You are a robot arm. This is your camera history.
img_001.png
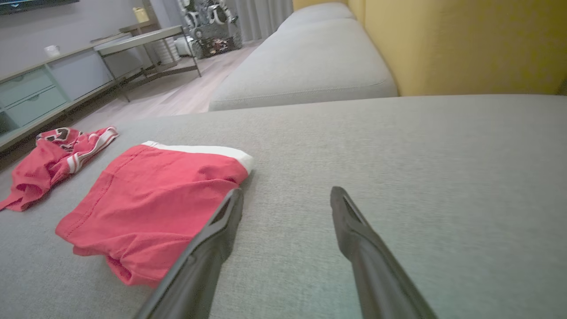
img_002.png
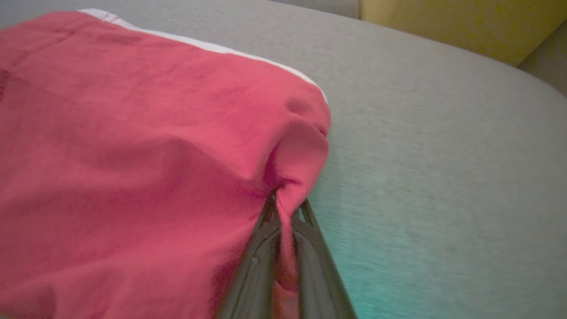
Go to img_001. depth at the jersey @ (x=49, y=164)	362mm
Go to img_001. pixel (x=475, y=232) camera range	177mm
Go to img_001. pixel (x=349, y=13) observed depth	1547mm
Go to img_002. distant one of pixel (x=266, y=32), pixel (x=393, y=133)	pixel (x=266, y=32)
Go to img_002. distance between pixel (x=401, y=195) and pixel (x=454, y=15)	407mm
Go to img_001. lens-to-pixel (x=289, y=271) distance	185mm
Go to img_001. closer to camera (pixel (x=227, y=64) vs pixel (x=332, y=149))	pixel (x=332, y=149)
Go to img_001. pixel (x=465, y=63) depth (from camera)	435mm
